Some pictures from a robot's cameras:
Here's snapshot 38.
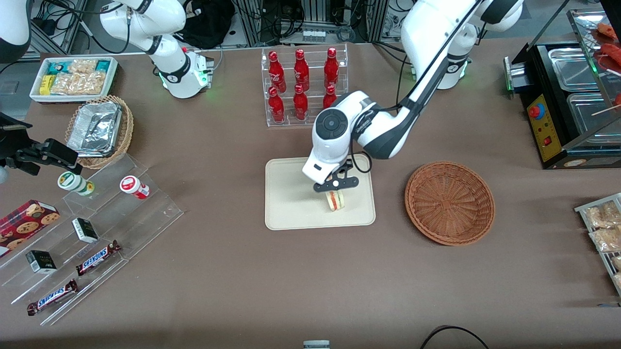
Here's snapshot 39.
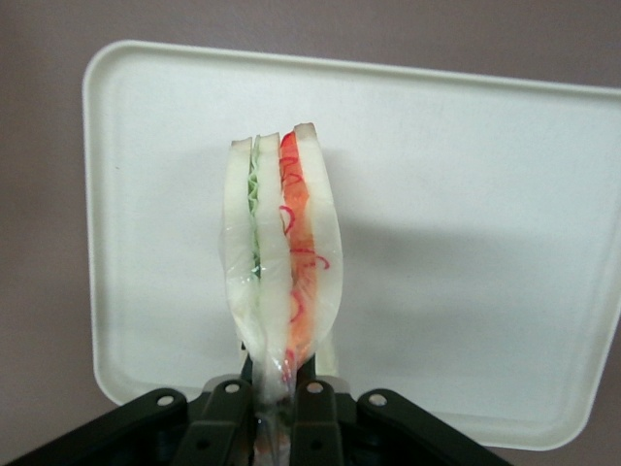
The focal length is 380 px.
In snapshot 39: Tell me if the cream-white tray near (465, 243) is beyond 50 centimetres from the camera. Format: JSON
{"value": false}
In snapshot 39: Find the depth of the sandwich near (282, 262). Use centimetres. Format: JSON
{"value_cm": 13.6}
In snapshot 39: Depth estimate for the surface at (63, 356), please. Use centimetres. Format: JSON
{"value_cm": 29.8}
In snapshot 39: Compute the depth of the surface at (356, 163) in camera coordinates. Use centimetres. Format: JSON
{"value_cm": 25.7}
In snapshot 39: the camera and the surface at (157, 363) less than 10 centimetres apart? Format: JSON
{"value": false}
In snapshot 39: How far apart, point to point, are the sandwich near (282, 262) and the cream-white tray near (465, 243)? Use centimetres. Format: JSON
{"value_cm": 17.8}
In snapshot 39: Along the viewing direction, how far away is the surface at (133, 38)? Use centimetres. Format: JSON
{"value_cm": 24.4}
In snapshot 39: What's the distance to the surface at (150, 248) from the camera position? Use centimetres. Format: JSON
{"value_cm": 27.4}
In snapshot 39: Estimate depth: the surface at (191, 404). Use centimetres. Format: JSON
{"value_cm": 11.7}
